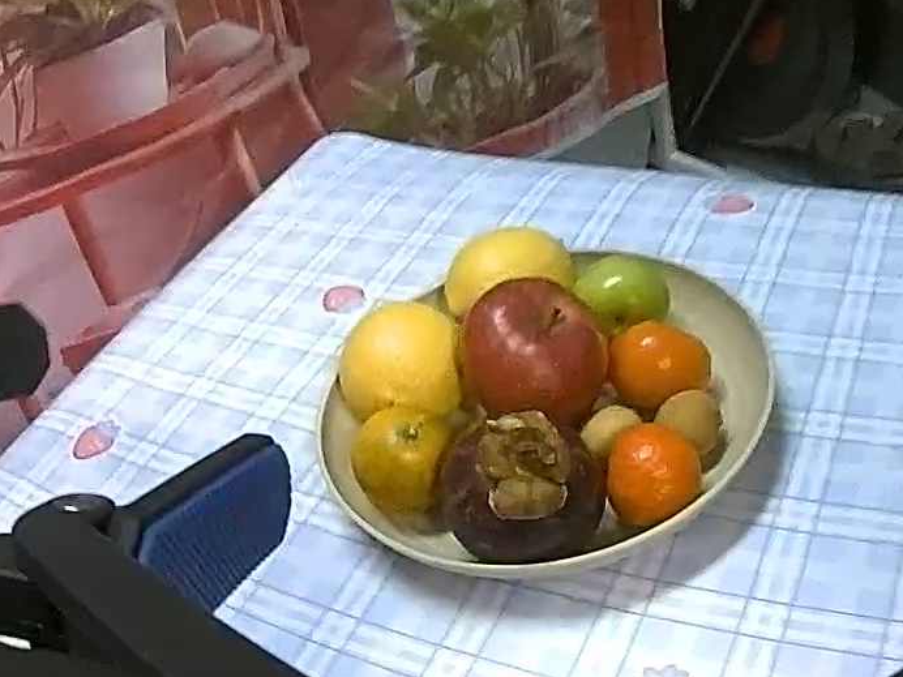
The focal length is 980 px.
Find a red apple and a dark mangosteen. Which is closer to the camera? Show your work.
Red apple: at (535, 350), depth ~ 37.3 cm
Dark mangosteen: at (523, 487), depth ~ 31.6 cm
Depths: 31.6 < 37.3
Answer: dark mangosteen
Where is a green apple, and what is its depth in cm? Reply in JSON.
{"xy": [621, 291], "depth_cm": 41.9}
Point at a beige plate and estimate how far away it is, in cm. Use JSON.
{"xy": [744, 343], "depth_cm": 41.3}
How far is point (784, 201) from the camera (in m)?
0.545
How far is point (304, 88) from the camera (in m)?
1.003
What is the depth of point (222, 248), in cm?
58.5
